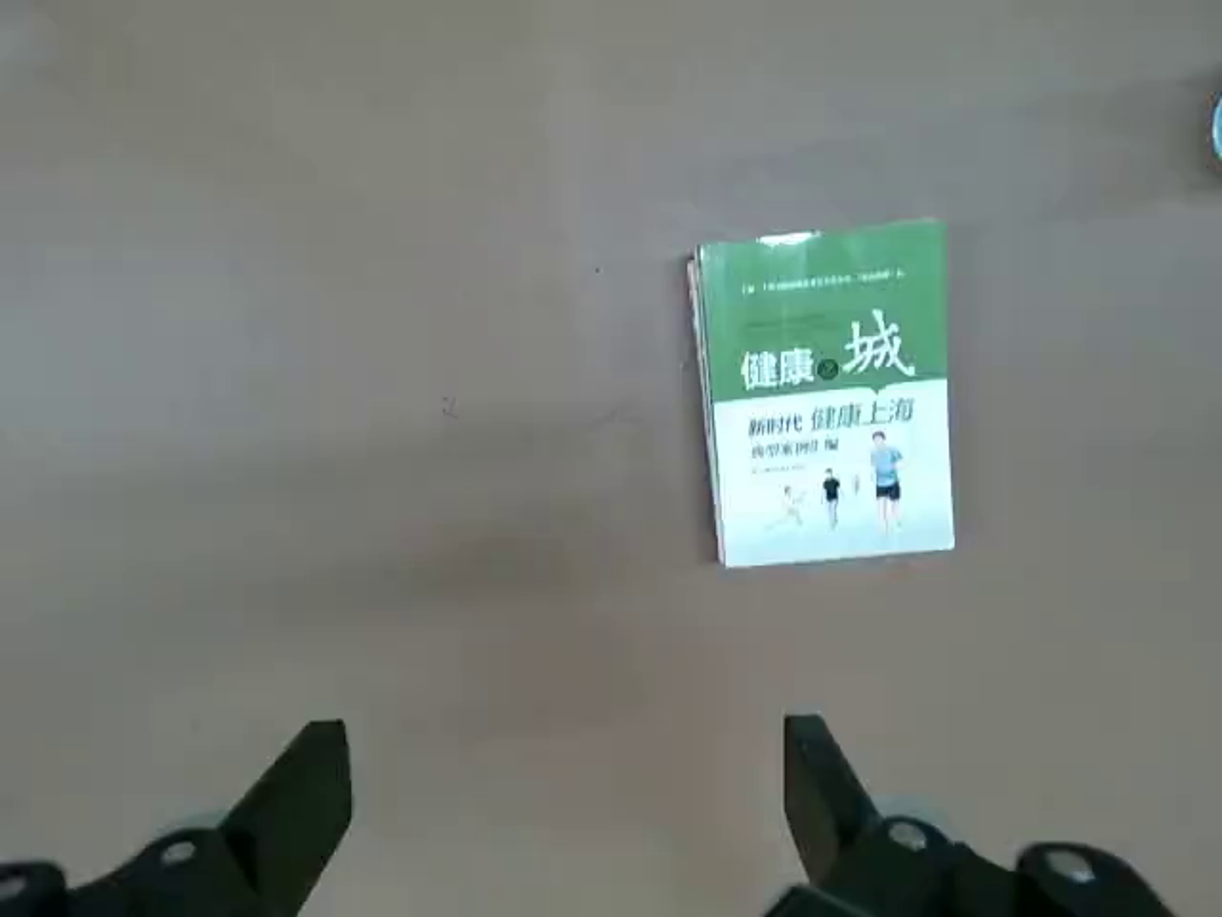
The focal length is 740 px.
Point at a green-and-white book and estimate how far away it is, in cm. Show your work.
Location: (825, 392)
Opposite edges: (814, 233), (843, 559)
Size in pixels = √((843 - 814)² + (559 - 233)²) = 327 px
Actual size ≈ 23.9 cm
Distance from the camera = focal length × actual size / size in pixels = 740 × 23.9 / 327 = 54.1 cm
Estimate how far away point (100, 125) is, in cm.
55.3
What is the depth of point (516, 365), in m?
0.58
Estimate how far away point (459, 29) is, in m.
0.54
